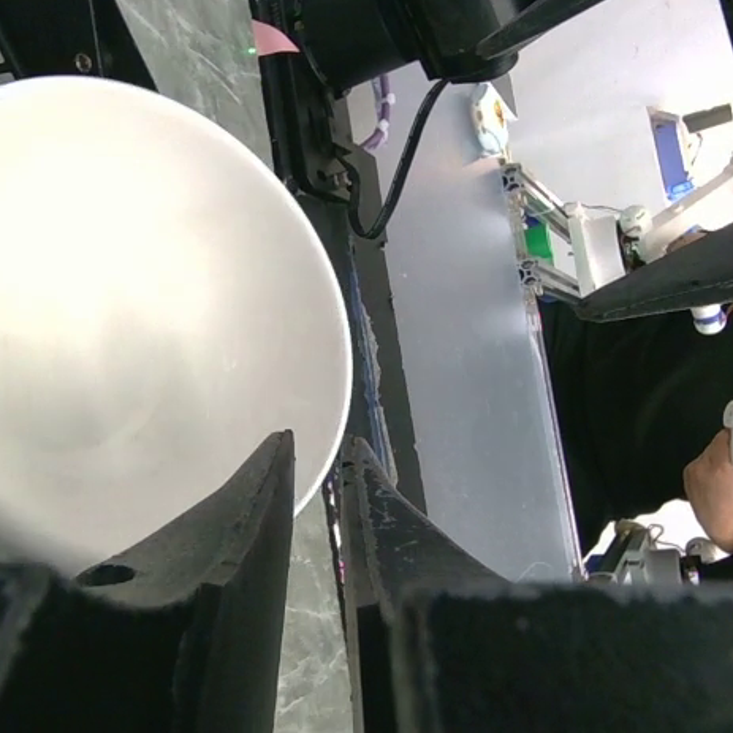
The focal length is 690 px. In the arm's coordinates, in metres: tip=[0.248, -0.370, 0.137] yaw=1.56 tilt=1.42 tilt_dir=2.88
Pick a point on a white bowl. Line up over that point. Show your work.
White bowl: pixel (98, 320)
Spot straight below the gripper: (142, 473)
Gap right in the picture ≈ -0.017 m
Gap up in the picture ≈ 0.038 m
Picture right, in the arm's axes = (cos(yaw), sin(yaw)) = (cos(1.56), sin(1.56)) = (0.011, 1.000)
Picture up, in the arm's axes = (-sin(yaw), cos(yaw)) = (-1.000, 0.011)
Move = gap right × picture right + gap up × picture up = -0.017 × (0.011, 1.000) + 0.038 × (-1.000, 0.011) = (-0.038, -0.017) m
Goal = tip + move = (0.248, -0.370) + (-0.038, -0.017) = (0.210, -0.387) m
Length of the move = √((-0.038)² + (-0.017)²) = 0.042 m
Lined up to begin with (within 0.02 m)? 0.042 ≥ 0.02, so no
